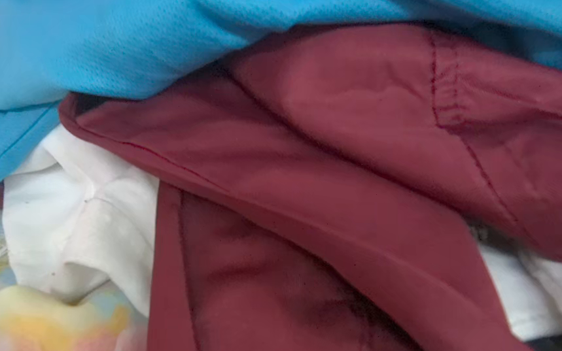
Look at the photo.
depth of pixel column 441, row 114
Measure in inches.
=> It's about 5.2 inches away.
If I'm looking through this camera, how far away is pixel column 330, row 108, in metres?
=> 0.133 metres.
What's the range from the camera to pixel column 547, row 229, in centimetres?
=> 10.6 centimetres from the camera.
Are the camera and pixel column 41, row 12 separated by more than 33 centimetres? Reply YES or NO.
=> NO
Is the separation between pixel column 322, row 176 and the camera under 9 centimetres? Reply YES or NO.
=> NO
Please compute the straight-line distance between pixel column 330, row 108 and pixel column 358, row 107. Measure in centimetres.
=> About 0.8 centimetres, straight-line.
